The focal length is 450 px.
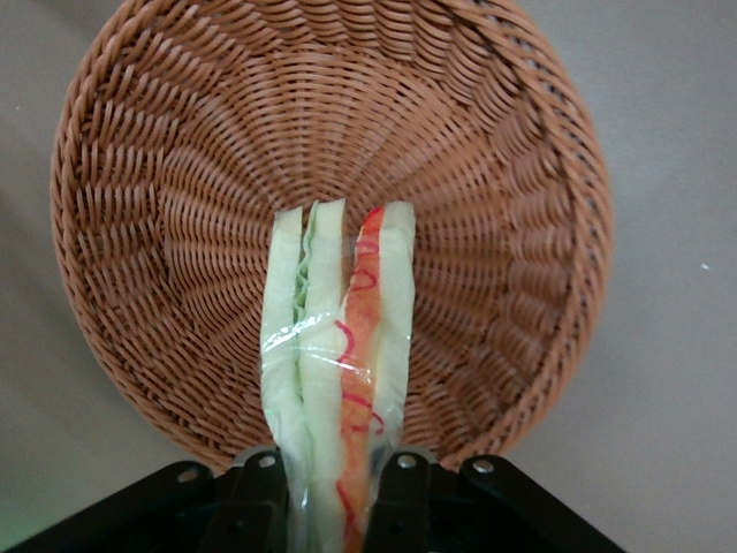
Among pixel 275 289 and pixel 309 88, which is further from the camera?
pixel 309 88

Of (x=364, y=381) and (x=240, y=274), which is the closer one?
(x=364, y=381)

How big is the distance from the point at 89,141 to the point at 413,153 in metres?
0.176

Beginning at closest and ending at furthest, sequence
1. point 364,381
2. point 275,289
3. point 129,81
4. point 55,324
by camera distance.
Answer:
point 364,381 < point 275,289 < point 129,81 < point 55,324

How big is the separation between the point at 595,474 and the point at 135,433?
338 millimetres

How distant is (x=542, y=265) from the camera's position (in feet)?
0.741

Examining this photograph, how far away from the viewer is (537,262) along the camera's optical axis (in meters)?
0.229

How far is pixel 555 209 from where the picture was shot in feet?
0.685

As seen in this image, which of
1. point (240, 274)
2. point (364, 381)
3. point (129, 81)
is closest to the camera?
point (364, 381)

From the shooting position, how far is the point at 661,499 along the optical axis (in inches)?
11.15

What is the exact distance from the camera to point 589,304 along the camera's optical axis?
0.204 metres

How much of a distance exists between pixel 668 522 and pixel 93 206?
40.5 cm

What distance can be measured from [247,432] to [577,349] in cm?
20.1

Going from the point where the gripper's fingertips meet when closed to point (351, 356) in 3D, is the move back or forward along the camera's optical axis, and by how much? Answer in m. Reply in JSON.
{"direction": "back", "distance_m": 0.025}

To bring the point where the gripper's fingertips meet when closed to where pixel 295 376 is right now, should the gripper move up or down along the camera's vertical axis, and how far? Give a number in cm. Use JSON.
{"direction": "up", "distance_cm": 2.3}

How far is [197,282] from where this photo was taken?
0.945 ft

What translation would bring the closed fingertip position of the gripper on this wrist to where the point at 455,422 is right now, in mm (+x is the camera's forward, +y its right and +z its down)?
(87, 59, 26)

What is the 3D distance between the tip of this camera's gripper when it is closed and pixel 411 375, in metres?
0.119

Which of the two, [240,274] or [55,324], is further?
[55,324]

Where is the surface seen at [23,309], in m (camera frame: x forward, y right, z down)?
(0.338, -0.265, 0.020)

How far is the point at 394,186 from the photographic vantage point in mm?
245

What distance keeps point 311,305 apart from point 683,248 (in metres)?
0.213

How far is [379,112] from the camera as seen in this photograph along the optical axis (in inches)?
9.40

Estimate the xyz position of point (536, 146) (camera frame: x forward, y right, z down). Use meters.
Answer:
(0.205, 0.076, -0.063)

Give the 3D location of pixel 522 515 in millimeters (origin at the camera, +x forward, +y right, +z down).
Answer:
(95, 32, 50)

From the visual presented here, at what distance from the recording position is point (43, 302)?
33.3cm

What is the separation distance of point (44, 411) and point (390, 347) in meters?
0.359
